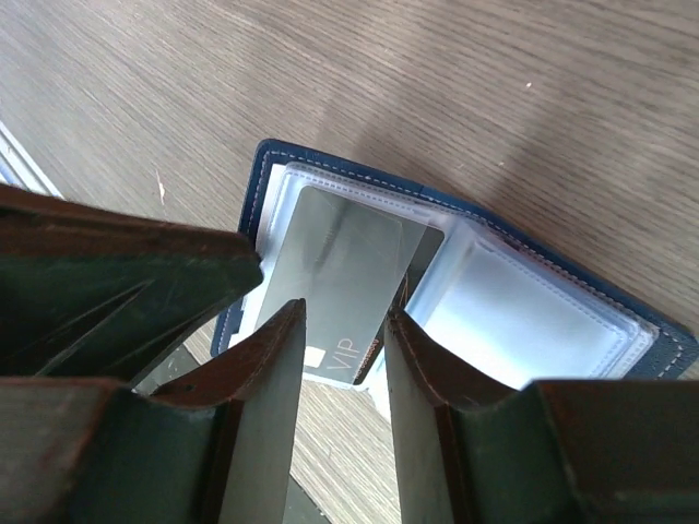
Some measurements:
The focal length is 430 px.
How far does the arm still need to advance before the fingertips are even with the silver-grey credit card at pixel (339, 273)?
14 millimeters
